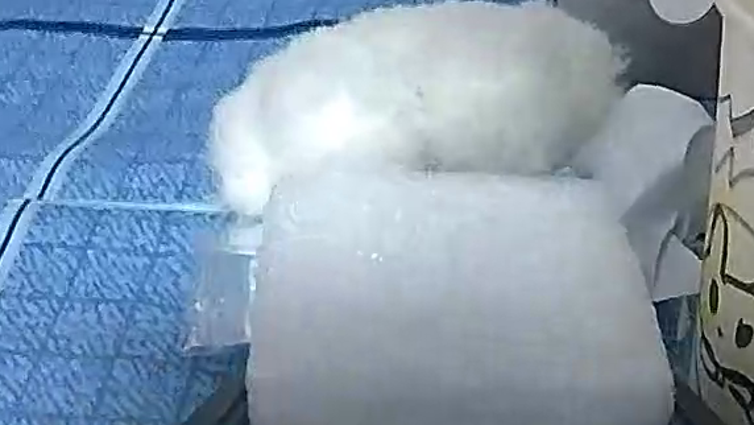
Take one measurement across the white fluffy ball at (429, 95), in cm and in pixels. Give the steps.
True span: about 9.4 cm
Edges: (209, 129), (625, 66)
Apparent span = sqrt((625 - 209)^2 + (129 - 66)^2) = 421 px
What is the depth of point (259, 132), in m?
0.20
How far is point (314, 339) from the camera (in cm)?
12.5
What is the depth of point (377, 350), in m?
0.12
